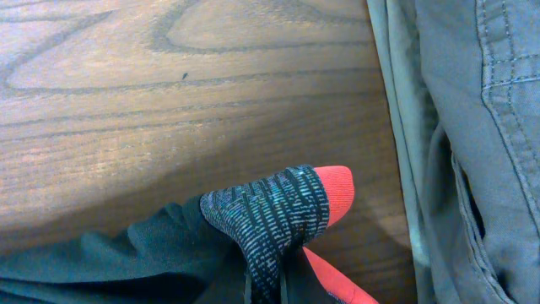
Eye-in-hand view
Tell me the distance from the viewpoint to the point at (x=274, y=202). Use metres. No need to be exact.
0.09 m

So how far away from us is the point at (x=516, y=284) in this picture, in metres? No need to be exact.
0.09 m

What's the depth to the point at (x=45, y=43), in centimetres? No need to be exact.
21 cm

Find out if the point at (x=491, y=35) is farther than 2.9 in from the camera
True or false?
True

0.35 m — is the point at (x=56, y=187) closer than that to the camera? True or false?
True

